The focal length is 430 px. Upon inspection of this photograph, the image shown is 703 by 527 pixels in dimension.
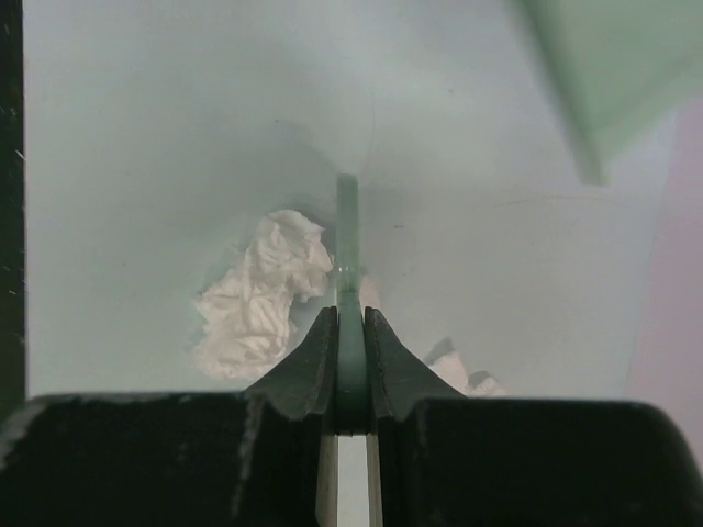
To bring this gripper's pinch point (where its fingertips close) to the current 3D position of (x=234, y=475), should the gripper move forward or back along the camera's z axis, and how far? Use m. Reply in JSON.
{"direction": "back", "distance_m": 0.114}

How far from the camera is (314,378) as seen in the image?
0.09 meters

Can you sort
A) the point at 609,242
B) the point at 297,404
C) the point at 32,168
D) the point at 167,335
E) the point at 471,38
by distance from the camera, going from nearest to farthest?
the point at 297,404 → the point at 32,168 → the point at 167,335 → the point at 471,38 → the point at 609,242

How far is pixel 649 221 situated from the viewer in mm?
572

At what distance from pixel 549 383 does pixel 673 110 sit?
39.9 cm

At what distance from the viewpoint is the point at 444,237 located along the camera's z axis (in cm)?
37.2

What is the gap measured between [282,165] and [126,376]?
0.530 feet

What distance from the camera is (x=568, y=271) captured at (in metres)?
0.48

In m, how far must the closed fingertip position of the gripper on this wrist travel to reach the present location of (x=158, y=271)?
0.15

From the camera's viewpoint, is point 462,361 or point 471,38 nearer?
point 471,38

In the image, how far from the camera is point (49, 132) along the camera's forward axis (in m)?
0.22

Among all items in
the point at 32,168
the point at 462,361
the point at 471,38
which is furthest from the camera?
the point at 462,361

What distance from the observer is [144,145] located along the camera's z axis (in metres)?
0.24

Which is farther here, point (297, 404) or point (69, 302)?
point (69, 302)

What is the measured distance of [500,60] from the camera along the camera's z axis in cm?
37.9

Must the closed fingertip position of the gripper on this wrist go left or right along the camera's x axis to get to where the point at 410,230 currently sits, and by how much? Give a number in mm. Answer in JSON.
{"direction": "right", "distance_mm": 49}

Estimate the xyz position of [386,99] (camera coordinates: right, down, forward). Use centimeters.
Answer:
(2.6, -12.0, 32.0)

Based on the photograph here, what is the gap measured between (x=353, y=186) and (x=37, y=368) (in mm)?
222

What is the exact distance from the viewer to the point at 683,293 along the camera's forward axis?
22.30 inches

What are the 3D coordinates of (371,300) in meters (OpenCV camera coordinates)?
(0.016, 0.031, 0.340)

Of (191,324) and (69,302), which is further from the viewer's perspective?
(191,324)

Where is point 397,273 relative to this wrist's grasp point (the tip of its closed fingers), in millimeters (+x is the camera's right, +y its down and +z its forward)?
(38, -6, 200)

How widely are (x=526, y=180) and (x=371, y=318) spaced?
0.35m

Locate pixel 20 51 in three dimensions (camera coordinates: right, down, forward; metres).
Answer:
(-0.160, -0.101, 0.208)

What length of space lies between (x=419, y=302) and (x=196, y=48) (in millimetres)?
247

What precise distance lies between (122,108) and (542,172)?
376 mm

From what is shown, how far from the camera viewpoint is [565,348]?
19.90 inches
